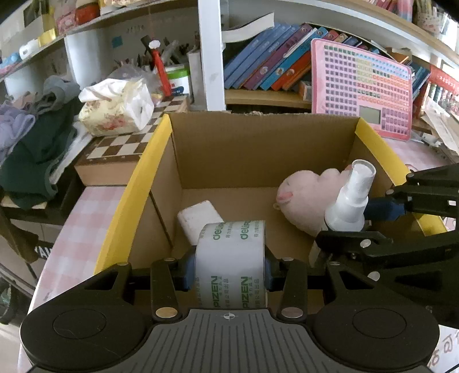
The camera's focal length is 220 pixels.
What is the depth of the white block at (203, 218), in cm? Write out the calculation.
Real size ≈ 4.3 cm
Endpoints: (182, 231), (216, 211)
Size in pixels = √((216 - 182)² + (231 - 211)²) = 39 px
Depth = focal length × real size / size in pixels = 220 × 4.3 / 39 = 24.3 cm
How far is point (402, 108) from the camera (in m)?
0.39
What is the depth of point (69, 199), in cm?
29.0
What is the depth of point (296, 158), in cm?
26.1
